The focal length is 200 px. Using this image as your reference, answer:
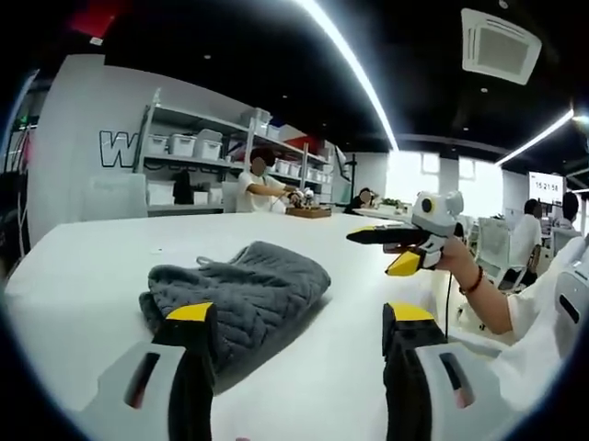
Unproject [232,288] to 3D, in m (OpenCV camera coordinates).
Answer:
(-0.080, 0.082, 0.217)

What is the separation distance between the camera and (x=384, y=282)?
0.385 meters

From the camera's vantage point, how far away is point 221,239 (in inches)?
24.22

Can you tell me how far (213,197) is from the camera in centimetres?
251.8

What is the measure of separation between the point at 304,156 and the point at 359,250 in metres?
3.334

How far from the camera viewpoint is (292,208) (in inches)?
60.02

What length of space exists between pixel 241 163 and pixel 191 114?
102.2cm

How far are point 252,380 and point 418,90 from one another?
378.0cm

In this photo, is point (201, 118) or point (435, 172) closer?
point (201, 118)

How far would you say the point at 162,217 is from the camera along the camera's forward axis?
86.1 centimetres

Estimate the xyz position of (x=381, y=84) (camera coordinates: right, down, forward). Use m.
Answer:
(1.358, -2.233, 2.396)

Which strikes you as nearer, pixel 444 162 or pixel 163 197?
pixel 163 197

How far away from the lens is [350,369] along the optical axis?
0.155 metres

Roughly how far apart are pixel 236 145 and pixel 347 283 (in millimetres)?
3176

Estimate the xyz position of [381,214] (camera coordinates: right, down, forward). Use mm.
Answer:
(1382, -114, 3042)

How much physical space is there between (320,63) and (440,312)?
2996 millimetres

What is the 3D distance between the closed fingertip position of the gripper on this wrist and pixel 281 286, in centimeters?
11.5

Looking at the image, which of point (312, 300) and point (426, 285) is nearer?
point (312, 300)

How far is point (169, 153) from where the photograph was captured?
1.772 m

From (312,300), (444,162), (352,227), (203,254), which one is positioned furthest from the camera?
(444,162)

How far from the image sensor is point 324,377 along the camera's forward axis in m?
0.146

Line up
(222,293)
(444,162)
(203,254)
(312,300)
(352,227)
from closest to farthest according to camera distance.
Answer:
1. (222,293)
2. (312,300)
3. (203,254)
4. (352,227)
5. (444,162)

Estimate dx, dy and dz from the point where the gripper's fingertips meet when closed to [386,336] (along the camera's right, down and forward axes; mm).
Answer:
(51, 13, -38)

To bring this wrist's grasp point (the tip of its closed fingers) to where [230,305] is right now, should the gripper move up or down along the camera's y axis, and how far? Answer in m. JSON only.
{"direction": "down", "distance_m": 0.034}

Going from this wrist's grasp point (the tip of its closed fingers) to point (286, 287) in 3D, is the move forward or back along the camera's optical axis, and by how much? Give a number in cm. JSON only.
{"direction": "forward", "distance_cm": 10.7}

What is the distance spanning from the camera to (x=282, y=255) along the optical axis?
0.317m

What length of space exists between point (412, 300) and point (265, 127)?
10.270ft
